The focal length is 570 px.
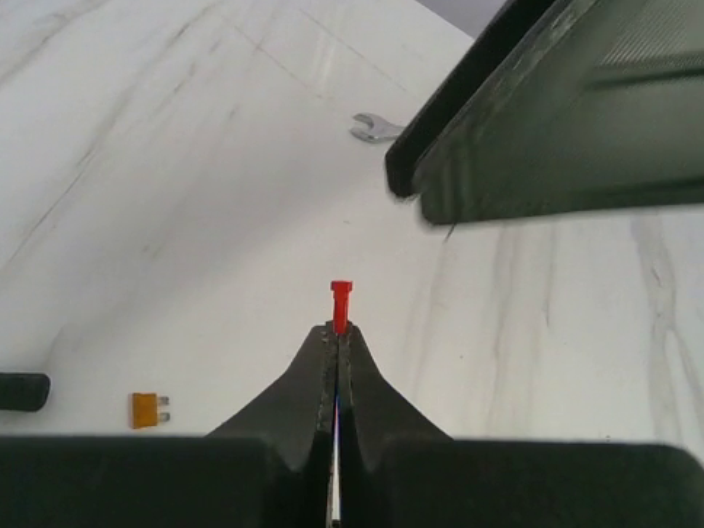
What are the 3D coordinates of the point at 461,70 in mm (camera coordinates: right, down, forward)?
(29, -51, 152)

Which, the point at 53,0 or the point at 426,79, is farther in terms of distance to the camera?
the point at 426,79

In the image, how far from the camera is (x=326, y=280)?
38.3 centimetres

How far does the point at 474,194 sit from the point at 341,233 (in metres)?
0.308

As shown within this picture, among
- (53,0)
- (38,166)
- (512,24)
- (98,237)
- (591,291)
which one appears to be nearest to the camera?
(512,24)

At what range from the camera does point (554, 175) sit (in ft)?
0.348

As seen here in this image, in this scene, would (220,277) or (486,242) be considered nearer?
(220,277)

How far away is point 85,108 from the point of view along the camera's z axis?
42.7 cm

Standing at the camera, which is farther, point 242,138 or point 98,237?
point 242,138

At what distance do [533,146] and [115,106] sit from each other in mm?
410

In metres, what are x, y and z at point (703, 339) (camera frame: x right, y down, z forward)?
(0.271, 0.058, 0.442)

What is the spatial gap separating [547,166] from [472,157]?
0.014 m

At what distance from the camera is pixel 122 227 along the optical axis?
0.366 m

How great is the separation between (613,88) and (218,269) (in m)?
0.297

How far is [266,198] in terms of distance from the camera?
416mm

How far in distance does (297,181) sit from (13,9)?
0.976ft

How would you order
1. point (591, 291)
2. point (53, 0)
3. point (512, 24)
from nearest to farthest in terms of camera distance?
1. point (512, 24)
2. point (591, 291)
3. point (53, 0)

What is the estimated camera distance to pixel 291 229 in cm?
40.4

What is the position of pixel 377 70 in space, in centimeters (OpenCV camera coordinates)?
(2.5, -19.4, 57.1)

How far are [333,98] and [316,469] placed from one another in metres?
0.490

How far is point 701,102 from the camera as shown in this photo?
102 mm

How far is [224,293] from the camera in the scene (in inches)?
13.96

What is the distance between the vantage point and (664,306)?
455 mm
